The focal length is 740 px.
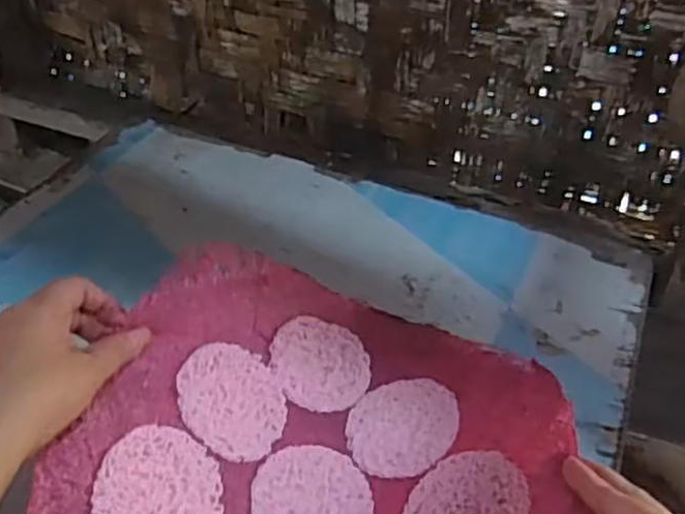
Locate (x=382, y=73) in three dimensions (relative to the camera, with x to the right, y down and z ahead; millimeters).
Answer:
(50, -229, 924)

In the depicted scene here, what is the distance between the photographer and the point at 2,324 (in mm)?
395

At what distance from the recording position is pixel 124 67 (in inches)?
42.95

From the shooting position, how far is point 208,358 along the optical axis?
484mm

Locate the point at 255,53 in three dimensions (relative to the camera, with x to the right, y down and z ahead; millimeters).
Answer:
(-114, -267, 975)

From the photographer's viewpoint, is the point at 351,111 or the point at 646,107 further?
the point at 351,111

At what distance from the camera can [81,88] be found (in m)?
1.176

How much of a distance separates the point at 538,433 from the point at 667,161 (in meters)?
0.537

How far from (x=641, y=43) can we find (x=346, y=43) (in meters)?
0.344

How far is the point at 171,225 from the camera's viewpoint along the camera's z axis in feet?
2.340

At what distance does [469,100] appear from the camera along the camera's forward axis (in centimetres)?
90.1

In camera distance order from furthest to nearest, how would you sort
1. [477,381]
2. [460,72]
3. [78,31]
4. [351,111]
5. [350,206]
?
[78,31] → [351,111] → [460,72] → [350,206] → [477,381]

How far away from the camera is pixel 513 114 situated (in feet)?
2.927

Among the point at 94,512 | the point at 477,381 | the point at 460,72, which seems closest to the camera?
the point at 94,512

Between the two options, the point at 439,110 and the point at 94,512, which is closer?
the point at 94,512

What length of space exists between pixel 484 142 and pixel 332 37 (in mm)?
230

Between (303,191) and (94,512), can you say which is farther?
(303,191)

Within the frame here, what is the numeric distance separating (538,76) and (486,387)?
0.479 m

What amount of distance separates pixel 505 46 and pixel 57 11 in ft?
2.117

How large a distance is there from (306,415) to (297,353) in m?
0.049

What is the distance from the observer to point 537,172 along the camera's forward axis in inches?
36.60

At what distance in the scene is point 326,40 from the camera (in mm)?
925

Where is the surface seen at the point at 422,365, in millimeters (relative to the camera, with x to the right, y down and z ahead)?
(59, 80, 541)
